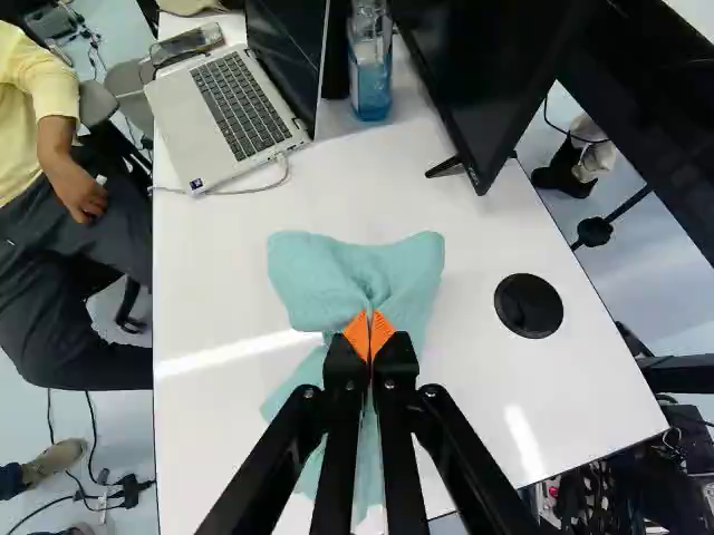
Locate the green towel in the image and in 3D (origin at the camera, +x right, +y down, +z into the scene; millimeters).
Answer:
(357, 279), at (-7, 1, 200)

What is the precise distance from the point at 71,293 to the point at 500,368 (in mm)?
998

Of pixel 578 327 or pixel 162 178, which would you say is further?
pixel 162 178

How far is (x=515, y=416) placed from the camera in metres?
0.314

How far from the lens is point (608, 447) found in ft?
0.983

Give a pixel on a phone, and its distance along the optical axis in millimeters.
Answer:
(187, 45), 560 millimeters

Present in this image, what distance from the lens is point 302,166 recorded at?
17.64 inches

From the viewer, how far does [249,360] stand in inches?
13.42

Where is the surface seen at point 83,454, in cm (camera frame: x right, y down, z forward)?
(-112.3, 69.7, 100.0)

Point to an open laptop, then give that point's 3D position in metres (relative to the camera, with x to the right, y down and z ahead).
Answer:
(229, 117), at (-0.251, -0.292, 0.479)

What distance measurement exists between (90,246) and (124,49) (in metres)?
2.309

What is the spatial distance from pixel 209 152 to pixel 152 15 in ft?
4.829

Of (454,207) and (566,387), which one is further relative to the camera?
(454,207)

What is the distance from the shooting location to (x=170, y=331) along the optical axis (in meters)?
0.354

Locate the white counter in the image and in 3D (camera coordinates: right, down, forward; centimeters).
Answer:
[212,446], at (-18.1, 19.7, 30.7)

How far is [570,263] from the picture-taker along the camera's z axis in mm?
377

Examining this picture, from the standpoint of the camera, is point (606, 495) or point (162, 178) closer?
point (162, 178)

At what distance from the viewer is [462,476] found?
3.68 inches

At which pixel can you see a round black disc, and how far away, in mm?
(529, 307), 354 mm

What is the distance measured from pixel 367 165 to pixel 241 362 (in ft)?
1.163

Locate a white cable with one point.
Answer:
(251, 191)

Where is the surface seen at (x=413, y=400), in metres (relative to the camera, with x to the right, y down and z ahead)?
(0.021, 0.057, 0.123)

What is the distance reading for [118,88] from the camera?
1.155 m
